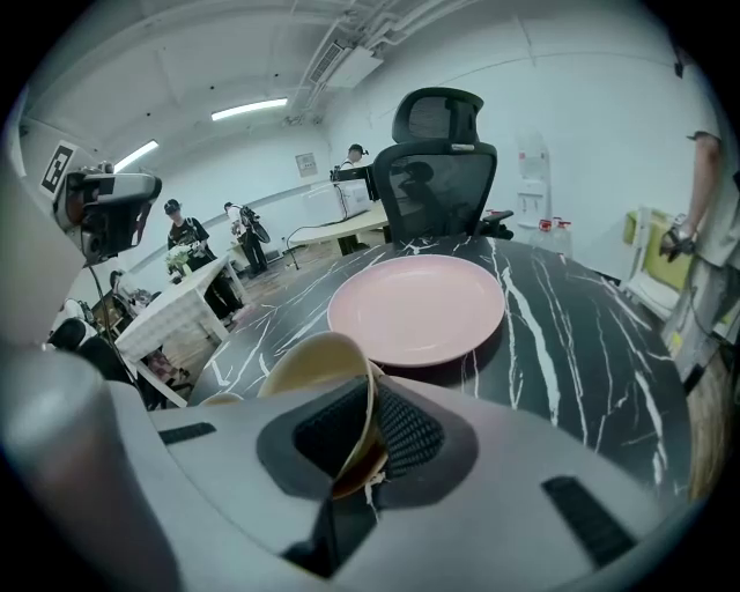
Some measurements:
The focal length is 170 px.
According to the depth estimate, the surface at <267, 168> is 319cm from the camera.
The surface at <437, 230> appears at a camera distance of 63cm.
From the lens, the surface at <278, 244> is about 403cm away.
